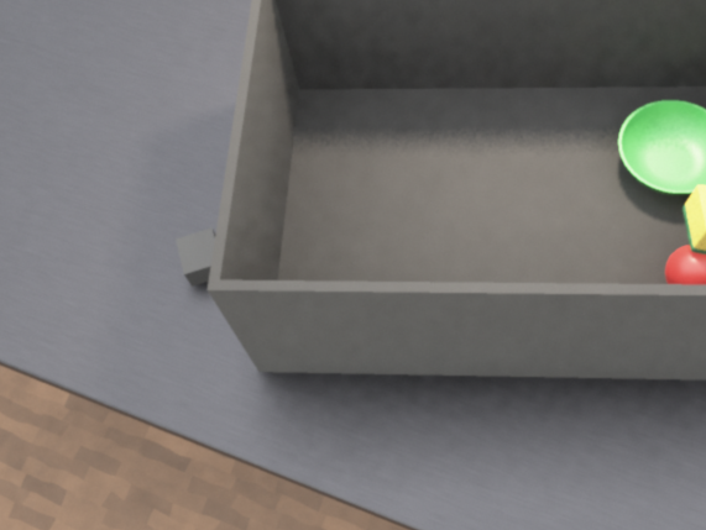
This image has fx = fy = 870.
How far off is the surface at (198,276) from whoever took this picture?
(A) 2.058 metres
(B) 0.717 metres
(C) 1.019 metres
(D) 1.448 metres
C
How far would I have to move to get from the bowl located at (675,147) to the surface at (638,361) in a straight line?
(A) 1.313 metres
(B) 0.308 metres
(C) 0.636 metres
B
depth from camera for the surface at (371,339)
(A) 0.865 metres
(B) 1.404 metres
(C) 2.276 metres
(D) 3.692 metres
A
